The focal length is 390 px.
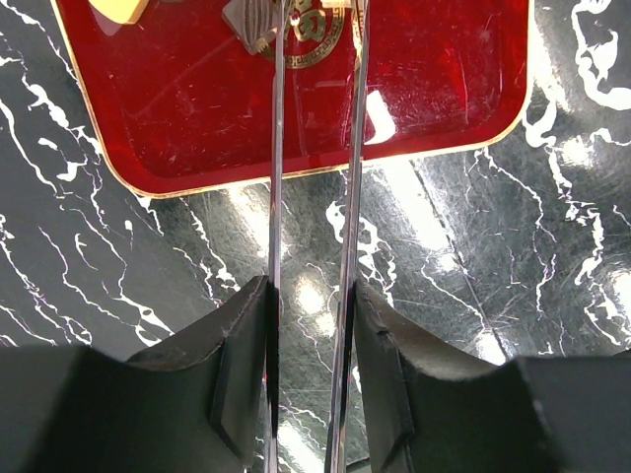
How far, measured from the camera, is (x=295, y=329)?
27.8 centimetres

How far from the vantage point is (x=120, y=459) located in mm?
45

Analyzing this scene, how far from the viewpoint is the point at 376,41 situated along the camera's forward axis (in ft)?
0.699

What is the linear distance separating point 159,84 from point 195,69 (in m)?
0.024

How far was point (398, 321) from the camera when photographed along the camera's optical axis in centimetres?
10.1

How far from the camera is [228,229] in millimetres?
254

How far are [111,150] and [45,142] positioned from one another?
2.12 inches

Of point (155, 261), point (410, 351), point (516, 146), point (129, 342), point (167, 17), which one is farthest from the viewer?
point (129, 342)

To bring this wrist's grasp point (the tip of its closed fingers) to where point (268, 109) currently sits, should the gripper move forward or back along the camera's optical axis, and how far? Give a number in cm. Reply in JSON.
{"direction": "forward", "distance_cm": 7.7}

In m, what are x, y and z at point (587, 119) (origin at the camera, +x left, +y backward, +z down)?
(-0.161, -0.226, -0.072)

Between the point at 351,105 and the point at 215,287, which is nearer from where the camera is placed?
the point at 351,105

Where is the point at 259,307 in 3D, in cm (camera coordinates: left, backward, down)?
(1.9, -12.6, 2.2)

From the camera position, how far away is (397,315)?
0.347ft

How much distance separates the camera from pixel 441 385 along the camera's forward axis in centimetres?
5.1

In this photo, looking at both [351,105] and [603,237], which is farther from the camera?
[603,237]

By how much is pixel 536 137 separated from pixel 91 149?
0.274 meters

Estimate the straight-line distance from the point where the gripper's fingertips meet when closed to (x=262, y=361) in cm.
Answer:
3.2

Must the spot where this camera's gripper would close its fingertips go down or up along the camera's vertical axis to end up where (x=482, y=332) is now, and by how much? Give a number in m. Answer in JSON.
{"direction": "down", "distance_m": 0.047}

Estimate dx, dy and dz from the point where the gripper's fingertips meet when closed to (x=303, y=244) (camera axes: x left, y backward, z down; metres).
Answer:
(0.007, -0.107, -0.016)

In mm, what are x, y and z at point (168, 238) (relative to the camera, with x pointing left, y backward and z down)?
(100, -257, -1)

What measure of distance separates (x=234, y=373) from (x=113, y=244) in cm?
21.0

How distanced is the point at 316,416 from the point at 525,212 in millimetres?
215

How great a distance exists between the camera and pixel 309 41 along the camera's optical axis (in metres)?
0.214

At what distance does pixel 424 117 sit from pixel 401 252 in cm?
8.7

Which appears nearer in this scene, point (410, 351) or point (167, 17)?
point (410, 351)

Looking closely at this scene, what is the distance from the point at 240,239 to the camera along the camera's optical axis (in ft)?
0.840

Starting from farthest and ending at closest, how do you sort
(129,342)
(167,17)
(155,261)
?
(129,342), (155,261), (167,17)
